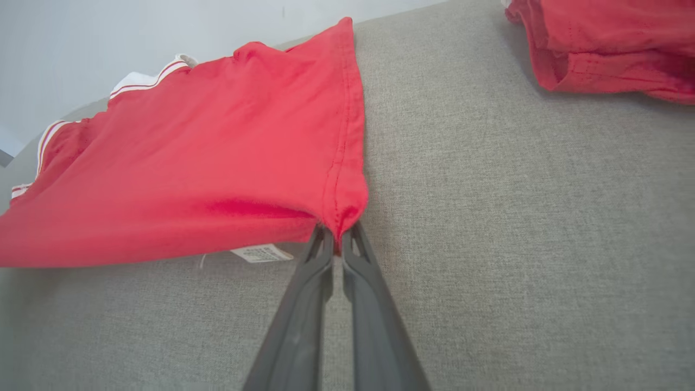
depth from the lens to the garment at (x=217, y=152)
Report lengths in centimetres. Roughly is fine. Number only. 22
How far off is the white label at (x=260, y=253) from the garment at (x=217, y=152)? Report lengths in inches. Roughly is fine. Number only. 4
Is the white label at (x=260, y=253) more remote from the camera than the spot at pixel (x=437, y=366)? yes
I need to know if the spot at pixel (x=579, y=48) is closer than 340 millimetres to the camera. yes
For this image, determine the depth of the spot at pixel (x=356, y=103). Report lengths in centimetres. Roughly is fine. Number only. 22
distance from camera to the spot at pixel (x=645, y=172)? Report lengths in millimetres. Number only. 142
